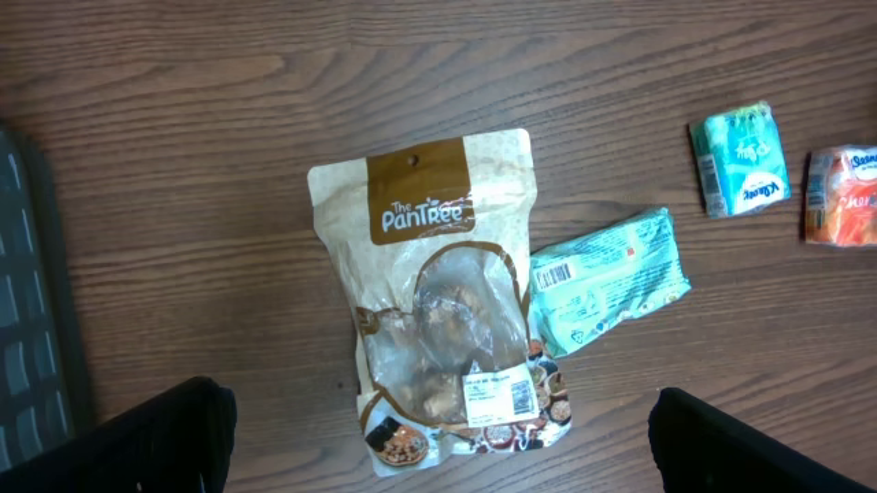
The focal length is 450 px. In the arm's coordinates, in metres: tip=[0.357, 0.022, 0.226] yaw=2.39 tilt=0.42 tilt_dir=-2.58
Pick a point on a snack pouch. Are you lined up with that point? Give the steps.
Snack pouch: pixel (421, 207)
Going straight down, the gripper lands at: (405, 283)
Offset right in the picture ≈ 0.010 m
Offset up in the picture ≈ 0.049 m
Picture right, in the arm's axes = (cos(yaw), sin(yaw)) = (cos(2.39), sin(2.39)) = (-0.731, 0.683)
Picture up, in the arm's axes = (-sin(yaw), cos(yaw)) = (-0.683, -0.731)
Move = offset right × picture right + offset up × picture up = 0.010 × (-0.731, 0.683) + 0.049 × (-0.683, -0.731) = (-0.041, -0.029) m
Goal = tip + move = (0.357, 0.022) + (-0.041, -0.029) = (0.316, -0.007) m
Distance to move = √((-0.041)² + (-0.029)²) = 0.050 m
Lined up (within 0.02 m)? 0.050 ≥ 0.02, so no
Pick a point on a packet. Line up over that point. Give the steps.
Packet: pixel (607, 275)
Going straight down, the gripper lands at: (405, 283)
Offset right in the picture ≈ 0.146 m
Offset up in the picture ≈ 0.004 m
Picture right, in the arm's axes = (cos(yaw), sin(yaw)) = (cos(2.39), sin(2.39)) = (-0.731, 0.683)
Picture up, in the arm's axes = (-sin(yaw), cos(yaw)) = (-0.683, -0.731)
Move = offset right × picture right + offset up × picture up = 0.146 × (-0.731, 0.683) + 0.004 × (-0.683, -0.731) = (-0.109, 0.097) m
Goal = tip + move = (0.357, 0.022) + (-0.109, 0.097) = (0.248, 0.119) m
Distance to move = √((-0.109)² + 0.097²) = 0.146 m
Lined up before moving (within 0.02 m)? 0.146 ≥ 0.02, so no
